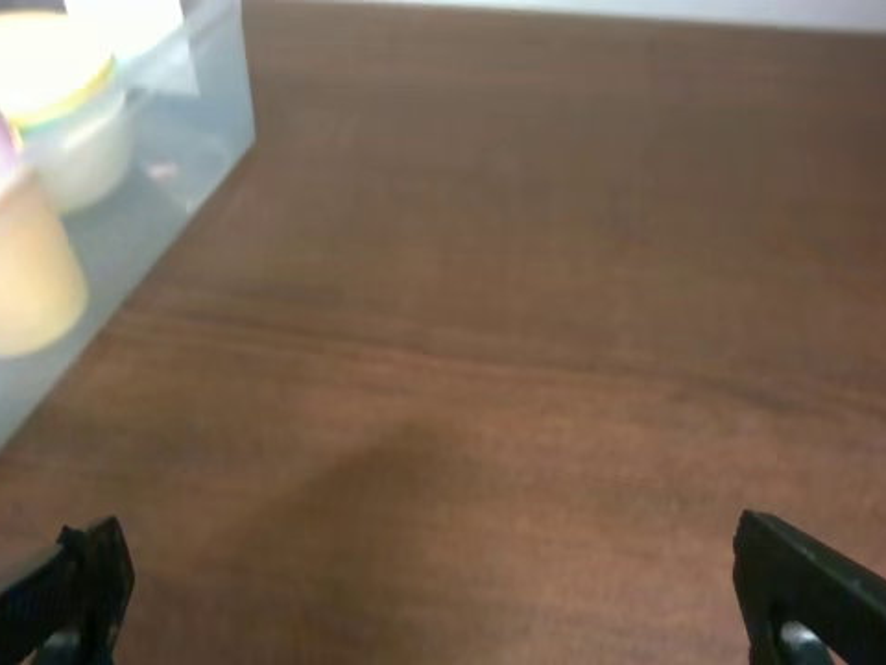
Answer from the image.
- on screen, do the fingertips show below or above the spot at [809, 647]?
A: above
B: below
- A
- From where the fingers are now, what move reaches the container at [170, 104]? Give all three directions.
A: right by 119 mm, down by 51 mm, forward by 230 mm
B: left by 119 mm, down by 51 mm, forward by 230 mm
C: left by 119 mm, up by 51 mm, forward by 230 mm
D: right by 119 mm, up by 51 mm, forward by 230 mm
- C
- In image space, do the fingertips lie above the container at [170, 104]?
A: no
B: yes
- A
